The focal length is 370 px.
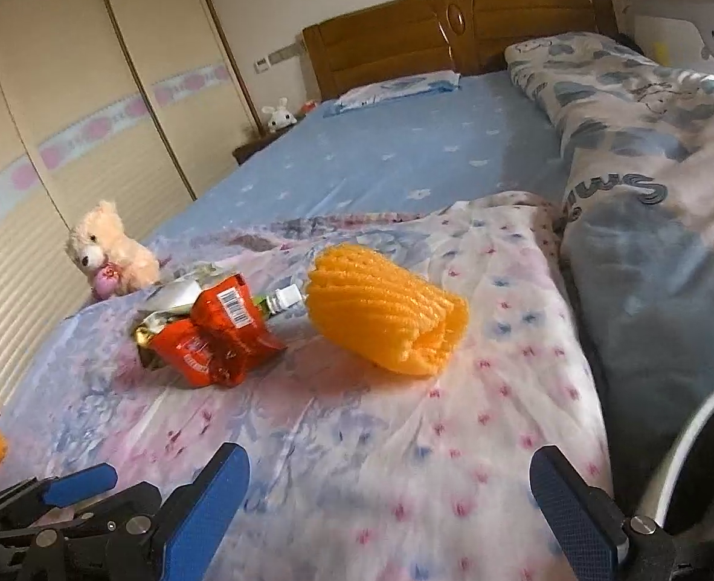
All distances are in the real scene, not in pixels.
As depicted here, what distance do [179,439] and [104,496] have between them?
0.078 meters

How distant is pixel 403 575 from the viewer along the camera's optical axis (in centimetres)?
11.4

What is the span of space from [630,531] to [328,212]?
0.640m

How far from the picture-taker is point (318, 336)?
0.837 ft

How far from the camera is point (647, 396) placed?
159mm

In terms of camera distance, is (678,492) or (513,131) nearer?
(678,492)

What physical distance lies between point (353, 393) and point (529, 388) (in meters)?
0.096

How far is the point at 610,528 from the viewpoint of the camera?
2.14 inches

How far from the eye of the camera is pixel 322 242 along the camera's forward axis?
375 millimetres

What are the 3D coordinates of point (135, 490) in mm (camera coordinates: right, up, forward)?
(-119, -98, 148)

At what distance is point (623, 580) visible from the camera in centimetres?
4.1

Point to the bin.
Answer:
(701, 463)

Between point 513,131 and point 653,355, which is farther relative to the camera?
point 513,131

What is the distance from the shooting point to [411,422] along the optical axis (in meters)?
0.174

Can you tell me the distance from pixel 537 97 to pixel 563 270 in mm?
905

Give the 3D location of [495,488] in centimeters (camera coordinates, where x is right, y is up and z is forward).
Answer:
(5.7, -8.1, 13.1)

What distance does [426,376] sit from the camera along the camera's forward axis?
0.193 m

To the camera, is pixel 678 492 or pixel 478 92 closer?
pixel 678 492
